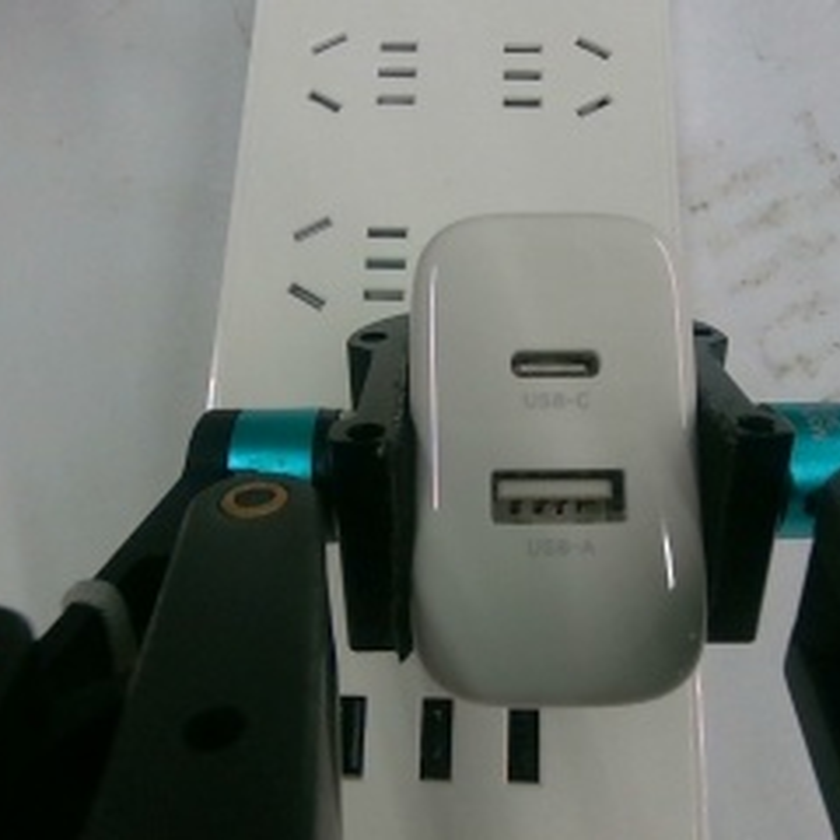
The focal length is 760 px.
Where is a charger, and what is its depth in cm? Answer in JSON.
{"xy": [558, 568], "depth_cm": 8.8}
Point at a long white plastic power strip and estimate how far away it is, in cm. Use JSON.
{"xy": [439, 113], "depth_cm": 15.1}
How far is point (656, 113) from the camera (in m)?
0.150
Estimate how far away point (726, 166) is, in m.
0.181
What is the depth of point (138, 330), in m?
0.171
